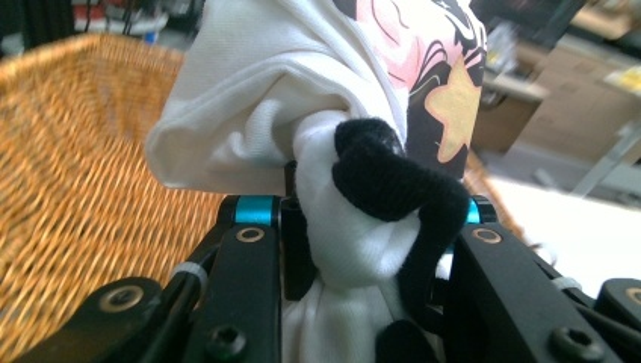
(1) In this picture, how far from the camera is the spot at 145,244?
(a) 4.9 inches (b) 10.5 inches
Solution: b
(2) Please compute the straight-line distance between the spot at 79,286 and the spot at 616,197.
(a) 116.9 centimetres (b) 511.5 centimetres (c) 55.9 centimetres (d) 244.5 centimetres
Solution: d
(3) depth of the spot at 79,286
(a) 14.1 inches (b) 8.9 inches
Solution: b
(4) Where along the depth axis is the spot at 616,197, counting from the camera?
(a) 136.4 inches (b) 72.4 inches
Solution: b
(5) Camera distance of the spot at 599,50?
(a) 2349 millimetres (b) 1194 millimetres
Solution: a
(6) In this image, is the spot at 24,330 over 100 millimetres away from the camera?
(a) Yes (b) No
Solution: a
